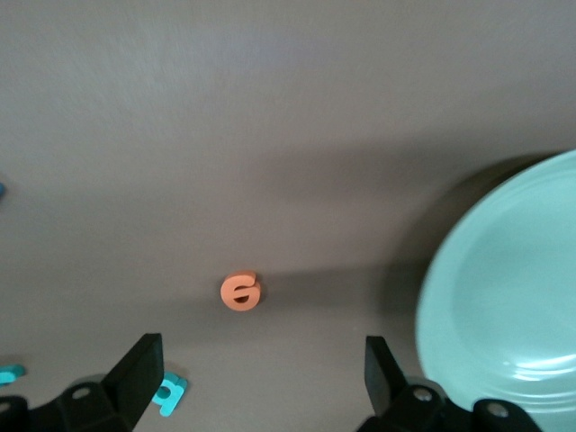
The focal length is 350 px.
I need to move sideways to line up with the blue plate at (x=497, y=314), and the move is 0.15 m right.
Moving straight along its axis, the tool tip reaches the level of the blue plate at (x=497, y=314) after 0.06 m.
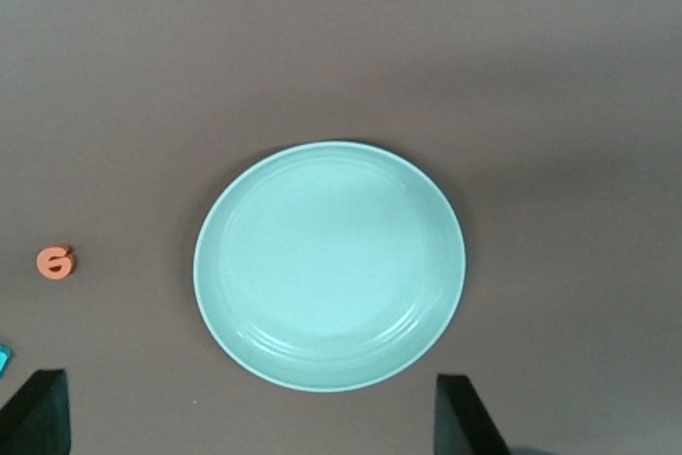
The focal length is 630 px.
I need to move sideways to line up with the blue plate at (x=332, y=254), and the move is 0.04 m right.
Moving straight along its axis, the tool tip reaches the level of the blue plate at (x=332, y=254) after 0.30 m.
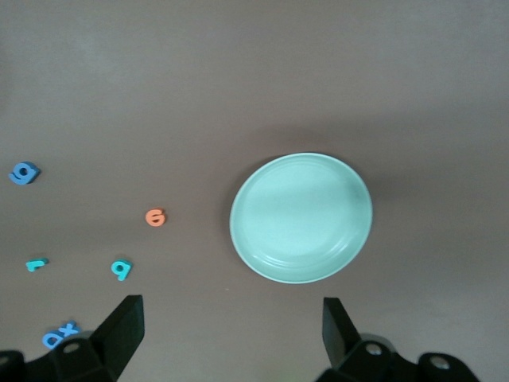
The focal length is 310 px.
I need to move sideways to line up with the blue plate at (x=301, y=215), and the move is 0.08 m right.
Moving straight along its axis, the tool tip reaches the level of the blue plate at (x=301, y=215) after 0.28 m.
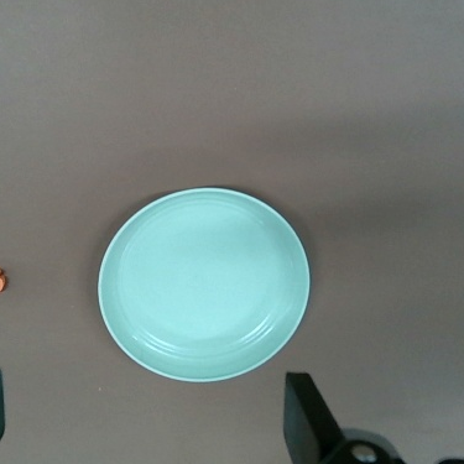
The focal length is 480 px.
I need to move sideways to line up with the blue plate at (x=203, y=287), and the move is 0.04 m right.
Moving straight along its axis, the tool tip reaches the level of the blue plate at (x=203, y=287) after 0.30 m.
